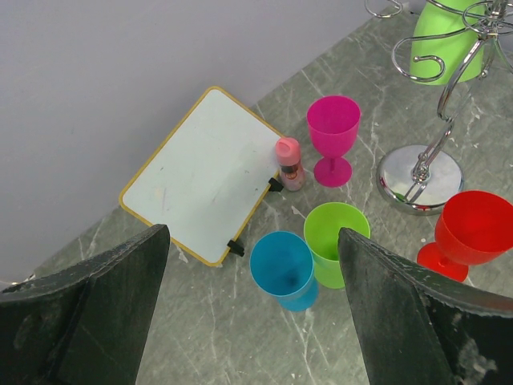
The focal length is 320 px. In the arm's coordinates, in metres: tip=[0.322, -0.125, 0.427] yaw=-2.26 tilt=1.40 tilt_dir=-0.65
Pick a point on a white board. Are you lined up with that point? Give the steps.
White board: at (202, 184)
Spot straight below the gripper: (314, 334)
Error right in the picture ≈ -0.178 m
Error up in the picture ≈ 0.247 m
Picture right, in the arm's axes = (cos(yaw), sin(yaw)) = (cos(-2.26), sin(-2.26)) = (-0.636, -0.772)
Picture up, in the arm's axes = (-sin(yaw), cos(yaw)) = (0.772, -0.636)
Move = error right × picture right + error up × picture up = -0.178 × (-0.636, -0.772) + 0.247 × (0.772, -0.636) = (0.304, -0.020) m
Goal = tip + move = (0.322, -0.125) + (0.304, -0.020) = (0.626, -0.145) m
Distance to move = √(0.304² + (-0.020)²) = 0.305 m
Lined up (within 0.02 m)? 0.305 ≥ 0.02, so no
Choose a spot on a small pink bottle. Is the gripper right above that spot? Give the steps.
Small pink bottle: at (287, 146)
Spot straight below the gripper: (314, 334)
Error right in the picture ≈ -0.014 m
Error up in the picture ≈ 0.275 m
Picture right, in the arm's axes = (cos(yaw), sin(yaw)) = (cos(-2.26), sin(-2.26)) = (-0.636, -0.772)
Picture up, in the arm's axes = (-sin(yaw), cos(yaw)) = (0.772, -0.636)
Move = error right × picture right + error up × picture up = -0.014 × (-0.636, -0.772) + 0.275 × (0.772, -0.636) = (0.221, -0.164) m
Goal = tip + move = (0.322, -0.125) + (0.221, -0.164) = (0.543, -0.289) m
Distance to move = √(0.221² + (-0.164)²) = 0.275 m
Lined up (within 0.02 m)? 0.275 ≥ 0.02, so no
